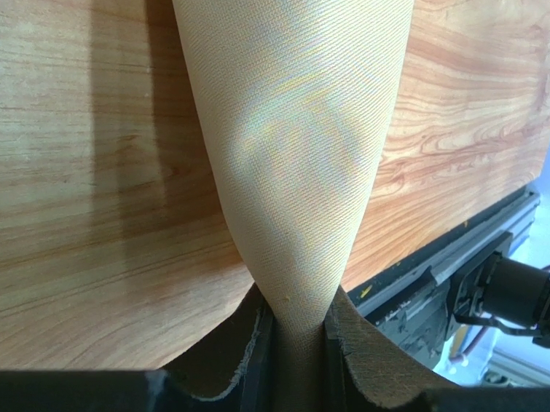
How much depth separates the cloth near 310,124 from the spot at pixel 158,321?
roughly 0.040 m
Tell me the distance from the viewpoint to the spot at pixel 141,307.
roughly 0.139 m
How far away does the spot at pixel 269,78 sit from the point where this was shot?
roughly 0.103 m
i need the depth for the spot at pixel 136,341
roughly 0.141 m
Distance of the cloth near 310,124 relative to the spot at pixel 269,78?
roughly 0.013 m
Depth reading at the spot at pixel 395,171?
roughly 0.254 m
